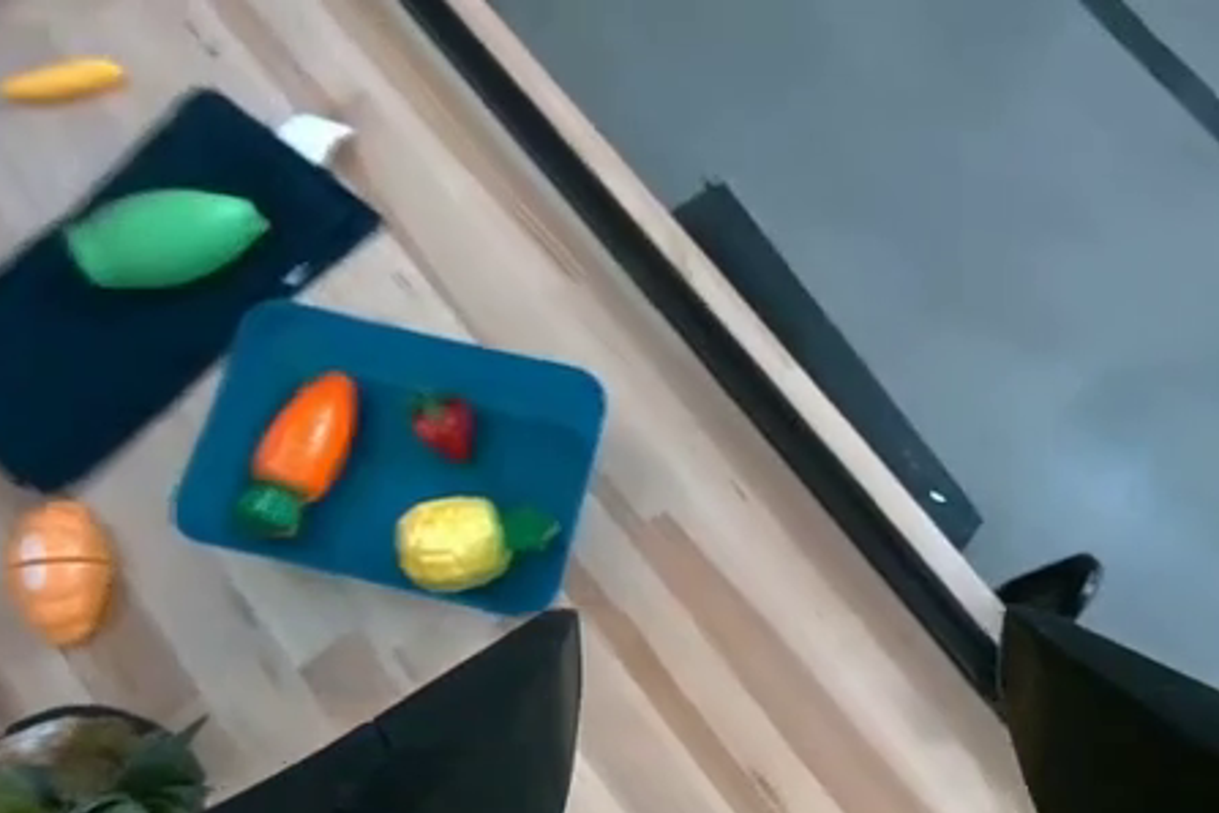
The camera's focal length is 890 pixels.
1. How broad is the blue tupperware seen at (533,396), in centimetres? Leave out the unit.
18.9
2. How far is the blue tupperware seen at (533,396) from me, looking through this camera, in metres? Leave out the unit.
0.479
